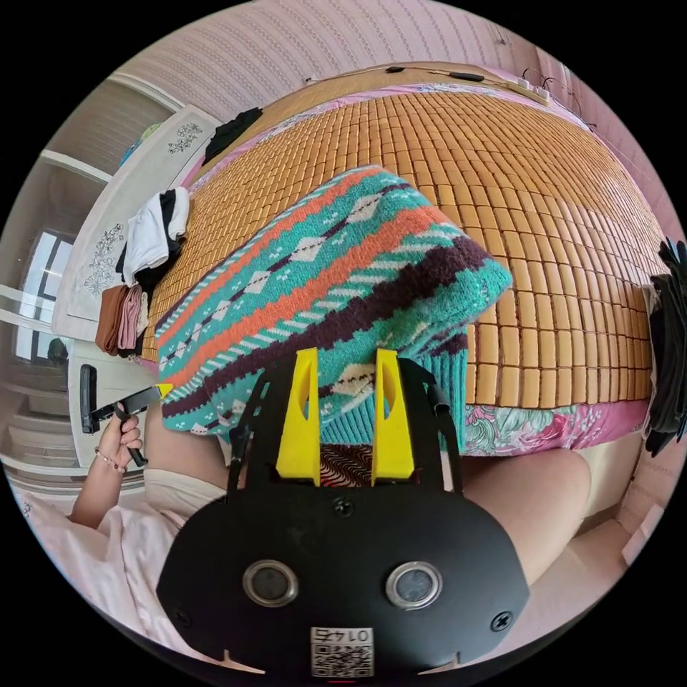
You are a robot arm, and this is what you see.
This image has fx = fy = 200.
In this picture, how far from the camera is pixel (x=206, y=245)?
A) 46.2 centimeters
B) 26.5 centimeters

A

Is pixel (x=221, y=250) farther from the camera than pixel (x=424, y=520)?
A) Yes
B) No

A

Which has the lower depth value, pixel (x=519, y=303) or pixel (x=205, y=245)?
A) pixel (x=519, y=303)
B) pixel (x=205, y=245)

A

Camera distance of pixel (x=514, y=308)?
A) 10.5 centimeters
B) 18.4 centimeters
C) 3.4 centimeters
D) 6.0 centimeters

B

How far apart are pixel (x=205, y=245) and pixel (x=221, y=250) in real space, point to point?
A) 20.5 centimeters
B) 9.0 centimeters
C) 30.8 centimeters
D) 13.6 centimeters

D

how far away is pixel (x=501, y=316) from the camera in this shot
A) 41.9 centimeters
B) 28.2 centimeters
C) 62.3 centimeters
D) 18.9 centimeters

D

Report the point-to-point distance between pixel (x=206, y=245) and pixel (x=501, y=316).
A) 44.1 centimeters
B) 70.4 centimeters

B

